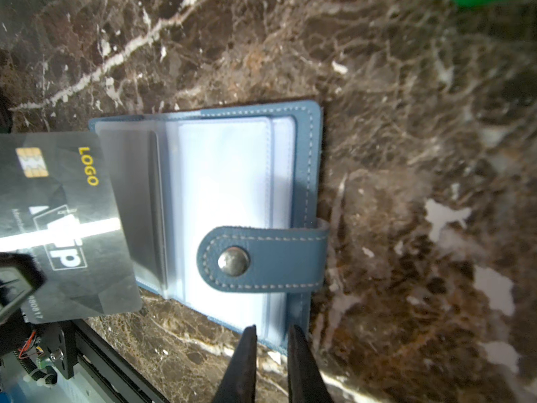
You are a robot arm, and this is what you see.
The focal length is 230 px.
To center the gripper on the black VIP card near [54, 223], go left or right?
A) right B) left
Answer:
B
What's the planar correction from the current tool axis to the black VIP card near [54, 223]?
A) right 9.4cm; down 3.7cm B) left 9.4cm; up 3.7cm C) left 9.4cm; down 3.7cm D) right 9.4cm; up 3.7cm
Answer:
B
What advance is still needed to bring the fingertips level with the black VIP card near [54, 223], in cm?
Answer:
2.6cm
